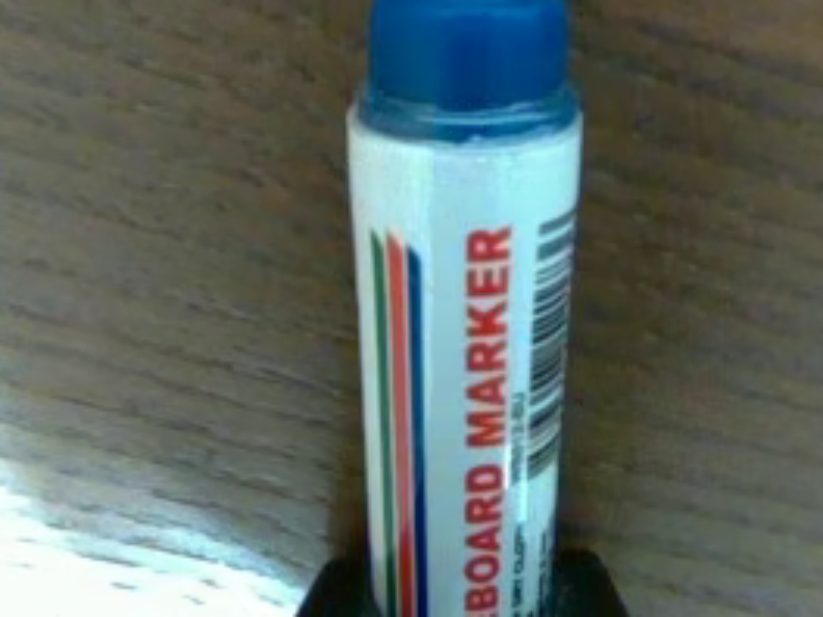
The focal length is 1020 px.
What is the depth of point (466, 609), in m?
0.078
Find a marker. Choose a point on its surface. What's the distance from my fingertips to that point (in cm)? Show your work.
Where the fingertips would meet: at (430, 616), depth ≈ 9.5 cm
Marker: at (466, 113), depth ≈ 6.4 cm
Ahead = object depth − fingertip depth = 6.4 − 9.5 = -3.1 cm
Right of the fingertips ≈ 0.3 cm
Down from the fingertips ≈ -4.3 cm
Total distance = √(ahead² + right² + down²) = √((-3.1)² + 0.3² + (-4.3)²) = 5.3 cm
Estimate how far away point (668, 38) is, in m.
0.077
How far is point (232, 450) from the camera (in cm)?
9.3
